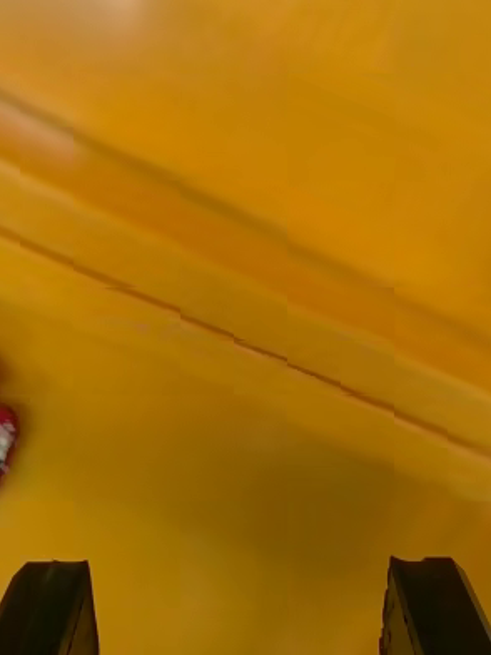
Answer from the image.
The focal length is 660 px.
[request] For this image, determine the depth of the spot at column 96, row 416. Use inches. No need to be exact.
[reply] Estimated at 9 in.
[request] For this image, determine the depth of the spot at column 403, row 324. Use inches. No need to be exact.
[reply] Estimated at 8 in.
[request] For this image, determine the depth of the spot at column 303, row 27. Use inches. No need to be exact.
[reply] Estimated at 8 in.
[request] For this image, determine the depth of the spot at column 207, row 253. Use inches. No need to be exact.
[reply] Estimated at 7 in.
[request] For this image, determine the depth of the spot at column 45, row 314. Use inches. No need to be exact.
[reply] Estimated at 6 in.
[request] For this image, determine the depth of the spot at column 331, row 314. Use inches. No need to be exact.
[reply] Estimated at 7 in.
